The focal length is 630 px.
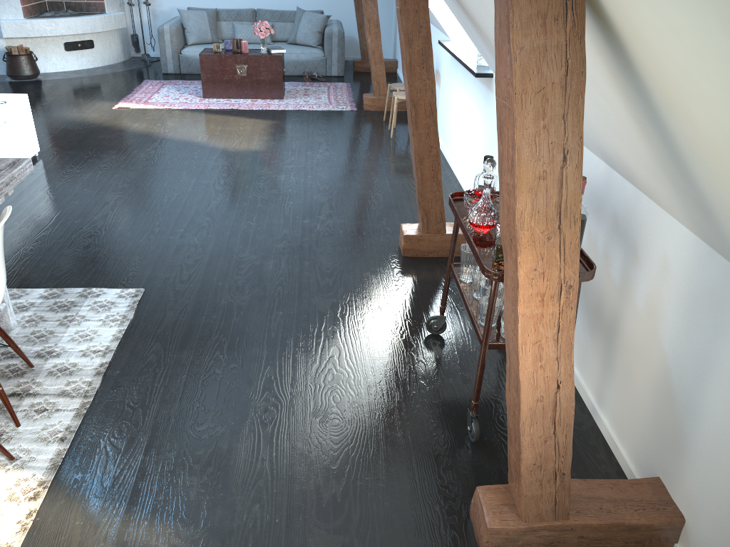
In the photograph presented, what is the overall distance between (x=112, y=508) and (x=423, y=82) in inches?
97.1

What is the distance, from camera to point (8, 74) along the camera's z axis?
781 cm

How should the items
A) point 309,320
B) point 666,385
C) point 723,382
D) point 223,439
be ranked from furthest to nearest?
point 309,320, point 223,439, point 666,385, point 723,382

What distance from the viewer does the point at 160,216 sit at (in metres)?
4.25

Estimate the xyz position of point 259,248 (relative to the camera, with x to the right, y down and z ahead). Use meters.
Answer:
(-0.64, -0.16, 3.87)

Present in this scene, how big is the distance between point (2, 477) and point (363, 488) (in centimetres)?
126

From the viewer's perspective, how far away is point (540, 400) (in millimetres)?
1697

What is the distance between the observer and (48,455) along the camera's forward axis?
2.31m

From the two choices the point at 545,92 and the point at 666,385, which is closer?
the point at 545,92

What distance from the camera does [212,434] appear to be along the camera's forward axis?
243 cm

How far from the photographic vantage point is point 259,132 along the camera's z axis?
611 centimetres

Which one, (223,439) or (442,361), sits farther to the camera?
(442,361)

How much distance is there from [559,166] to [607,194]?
1199mm

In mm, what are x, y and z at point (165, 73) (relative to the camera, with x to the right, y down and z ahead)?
(-2648, -2667, 8401)

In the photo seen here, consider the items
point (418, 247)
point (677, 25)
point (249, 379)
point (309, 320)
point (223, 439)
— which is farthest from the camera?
point (418, 247)

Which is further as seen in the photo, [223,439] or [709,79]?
[223,439]

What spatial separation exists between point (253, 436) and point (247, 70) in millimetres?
5614

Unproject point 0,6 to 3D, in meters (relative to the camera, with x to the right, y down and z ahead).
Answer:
(-4.50, -3.31, 7.81)

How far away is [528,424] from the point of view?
174 cm

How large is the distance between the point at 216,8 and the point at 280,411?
7.56 m

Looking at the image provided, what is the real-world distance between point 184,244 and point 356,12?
5.84 meters

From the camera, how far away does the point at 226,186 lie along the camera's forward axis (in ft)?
15.7

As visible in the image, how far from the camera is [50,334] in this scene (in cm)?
298
